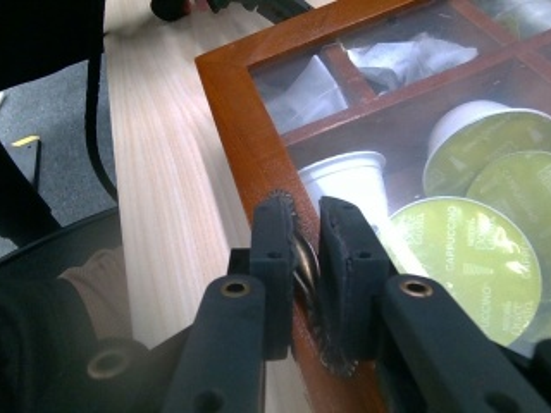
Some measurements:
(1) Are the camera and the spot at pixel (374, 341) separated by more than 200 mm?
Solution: No.
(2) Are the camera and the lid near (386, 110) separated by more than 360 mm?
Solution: No.
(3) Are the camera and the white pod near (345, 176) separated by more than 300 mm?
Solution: No.
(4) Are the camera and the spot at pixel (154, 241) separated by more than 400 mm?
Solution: No.
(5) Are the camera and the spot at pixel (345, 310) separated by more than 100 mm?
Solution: No.
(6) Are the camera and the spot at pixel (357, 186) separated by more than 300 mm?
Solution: No.
